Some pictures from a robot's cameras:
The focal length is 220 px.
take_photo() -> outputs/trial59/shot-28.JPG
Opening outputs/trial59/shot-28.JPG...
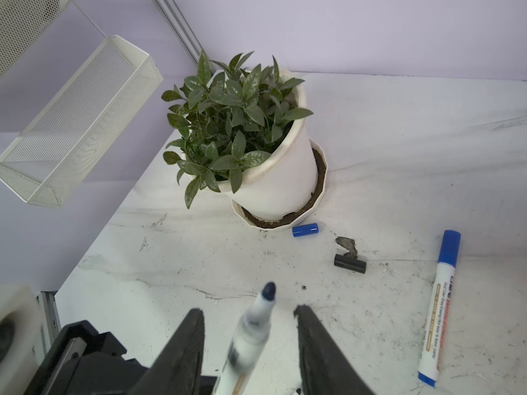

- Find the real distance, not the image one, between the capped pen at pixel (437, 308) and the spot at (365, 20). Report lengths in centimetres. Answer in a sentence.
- The distance of the capped pen at pixel (437, 308) from the spot at (365, 20) is about 35.7 cm.
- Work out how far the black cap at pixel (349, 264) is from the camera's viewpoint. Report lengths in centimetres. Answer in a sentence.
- The black cap at pixel (349, 264) is at a depth of 27.2 cm.
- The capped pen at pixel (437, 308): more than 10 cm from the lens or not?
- yes
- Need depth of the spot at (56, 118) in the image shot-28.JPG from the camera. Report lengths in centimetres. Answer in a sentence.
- From where the picture was taken, the spot at (56, 118) in the image shot-28.JPG is about 41.7 cm away.
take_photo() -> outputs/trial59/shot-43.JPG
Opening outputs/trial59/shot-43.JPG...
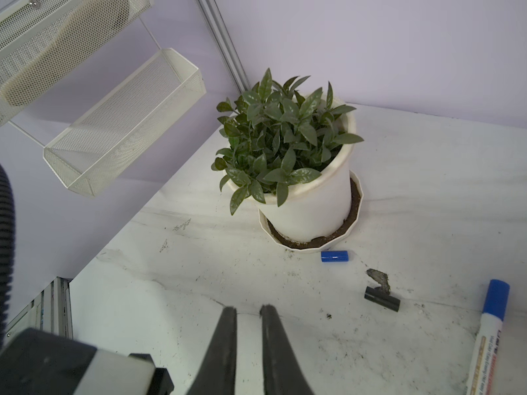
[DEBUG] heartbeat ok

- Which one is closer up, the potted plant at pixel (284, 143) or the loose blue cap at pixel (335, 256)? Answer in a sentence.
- Of the potted plant at pixel (284, 143) and the loose blue cap at pixel (335, 256), the shallower in depth is the potted plant.
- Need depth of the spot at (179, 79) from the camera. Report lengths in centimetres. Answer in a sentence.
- From where the picture was taken, the spot at (179, 79) is about 51.7 cm away.
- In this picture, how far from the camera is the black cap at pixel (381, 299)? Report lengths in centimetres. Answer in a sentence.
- From where the picture was taken, the black cap at pixel (381, 299) is about 26.4 cm away.
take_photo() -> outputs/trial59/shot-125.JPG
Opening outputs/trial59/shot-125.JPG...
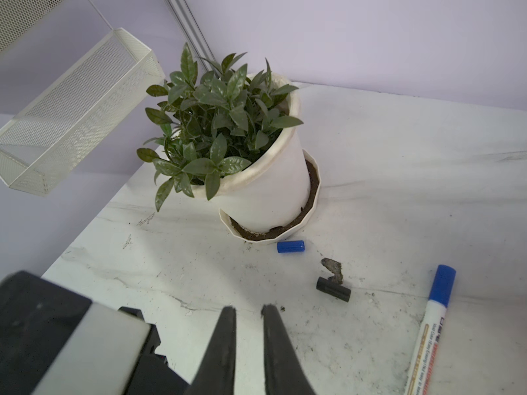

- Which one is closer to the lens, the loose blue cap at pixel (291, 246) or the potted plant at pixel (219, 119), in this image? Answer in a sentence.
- Of the loose blue cap at pixel (291, 246) and the potted plant at pixel (219, 119), nearest the camera position is the potted plant.
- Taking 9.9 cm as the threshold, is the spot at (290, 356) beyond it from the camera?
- no
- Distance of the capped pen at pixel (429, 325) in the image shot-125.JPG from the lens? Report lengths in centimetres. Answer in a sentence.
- By my estimate, the capped pen at pixel (429, 325) in the image shot-125.JPG is 20.8 cm from the camera.
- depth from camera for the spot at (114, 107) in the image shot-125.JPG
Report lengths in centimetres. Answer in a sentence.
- The range from the camera to the spot at (114, 107) in the image shot-125.JPG is 38.9 cm.
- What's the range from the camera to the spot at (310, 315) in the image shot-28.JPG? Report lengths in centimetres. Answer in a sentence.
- The distance from the camera to the spot at (310, 315) in the image shot-28.JPG is 8.6 cm.
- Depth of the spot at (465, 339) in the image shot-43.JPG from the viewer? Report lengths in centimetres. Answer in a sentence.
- The spot at (465, 339) in the image shot-43.JPG appears at a camera distance of 23.2 cm.
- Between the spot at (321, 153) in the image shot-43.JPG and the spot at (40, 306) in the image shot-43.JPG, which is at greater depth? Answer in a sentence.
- From the camera's viewpoint, the farther of the spot at (321, 153) in the image shot-43.JPG and the spot at (40, 306) in the image shot-43.JPG is the spot at (40, 306) in the image shot-43.JPG.
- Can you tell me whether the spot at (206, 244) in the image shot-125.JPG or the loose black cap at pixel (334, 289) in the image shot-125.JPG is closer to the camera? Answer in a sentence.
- Of the spot at (206, 244) in the image shot-125.JPG and the loose black cap at pixel (334, 289) in the image shot-125.JPG, the camera is closer to the loose black cap at pixel (334, 289) in the image shot-125.JPG.
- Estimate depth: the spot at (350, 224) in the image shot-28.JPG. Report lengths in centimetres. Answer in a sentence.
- In camera coordinates, the spot at (350, 224) in the image shot-28.JPG has a depth of 30.2 cm.
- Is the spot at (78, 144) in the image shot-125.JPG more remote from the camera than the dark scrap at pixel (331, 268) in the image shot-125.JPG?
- yes
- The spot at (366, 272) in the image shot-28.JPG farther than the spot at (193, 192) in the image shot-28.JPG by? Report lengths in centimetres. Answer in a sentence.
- Along the optical axis, the spot at (366, 272) in the image shot-28.JPG is offset behind the spot at (193, 192) in the image shot-28.JPG by 7.7 cm.
